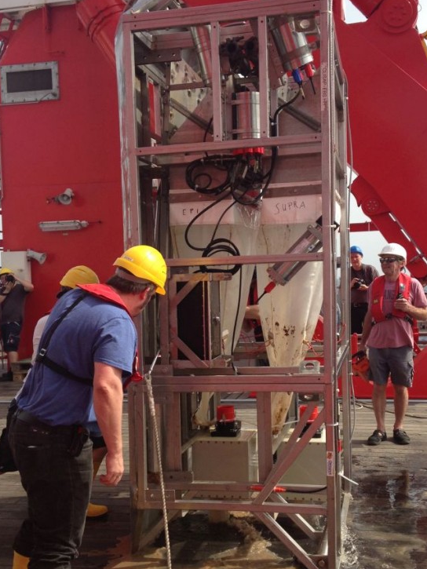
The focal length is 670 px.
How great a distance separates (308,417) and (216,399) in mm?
1359

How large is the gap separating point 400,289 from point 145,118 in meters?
3.17

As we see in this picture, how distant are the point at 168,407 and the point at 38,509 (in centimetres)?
117

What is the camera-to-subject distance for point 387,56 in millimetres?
6871

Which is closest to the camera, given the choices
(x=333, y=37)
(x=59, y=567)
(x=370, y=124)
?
(x=59, y=567)

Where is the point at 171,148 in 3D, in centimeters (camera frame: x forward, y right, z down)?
(352, -22, -71)

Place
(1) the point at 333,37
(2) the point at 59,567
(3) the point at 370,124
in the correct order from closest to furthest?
(2) the point at 59,567
(1) the point at 333,37
(3) the point at 370,124

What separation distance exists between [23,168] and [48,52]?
1.88 meters

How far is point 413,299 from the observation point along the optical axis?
20.1 feet

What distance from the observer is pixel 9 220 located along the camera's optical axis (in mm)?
11121

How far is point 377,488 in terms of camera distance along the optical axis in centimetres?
502

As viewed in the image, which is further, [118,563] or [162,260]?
[118,563]

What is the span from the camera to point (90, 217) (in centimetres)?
1074

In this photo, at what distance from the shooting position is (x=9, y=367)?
35.9 feet

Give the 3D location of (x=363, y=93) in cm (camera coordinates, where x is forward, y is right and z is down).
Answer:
(683, 152, -194)

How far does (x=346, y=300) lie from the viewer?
14.9 ft

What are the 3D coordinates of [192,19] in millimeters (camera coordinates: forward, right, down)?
(3480, -107, -1362)

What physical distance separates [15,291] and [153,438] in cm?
729

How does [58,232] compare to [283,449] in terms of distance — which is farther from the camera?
[58,232]

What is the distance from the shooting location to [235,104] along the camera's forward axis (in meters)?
3.53

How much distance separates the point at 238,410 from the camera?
784cm

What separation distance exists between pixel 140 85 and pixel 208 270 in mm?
1145

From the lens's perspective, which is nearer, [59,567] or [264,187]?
[59,567]
